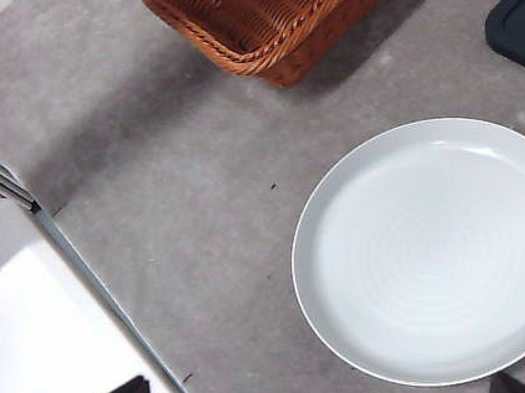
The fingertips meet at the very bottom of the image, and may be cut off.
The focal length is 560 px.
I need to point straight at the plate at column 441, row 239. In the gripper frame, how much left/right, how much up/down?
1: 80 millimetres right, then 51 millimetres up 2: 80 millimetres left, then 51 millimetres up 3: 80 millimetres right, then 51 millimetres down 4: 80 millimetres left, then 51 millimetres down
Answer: 3
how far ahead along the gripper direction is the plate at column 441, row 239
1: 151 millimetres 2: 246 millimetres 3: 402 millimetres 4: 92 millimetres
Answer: 2
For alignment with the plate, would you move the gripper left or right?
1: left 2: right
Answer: 2
